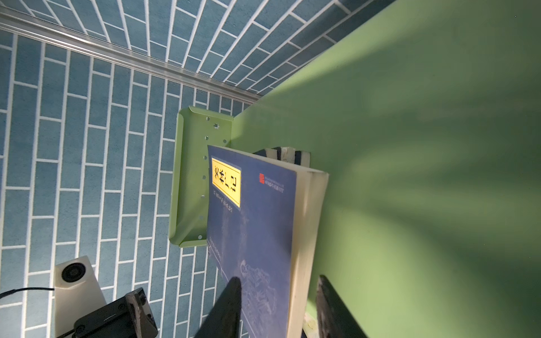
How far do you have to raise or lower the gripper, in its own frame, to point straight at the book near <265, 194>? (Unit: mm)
Up 27 millimeters.
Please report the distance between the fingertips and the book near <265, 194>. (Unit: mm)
46 millimeters.
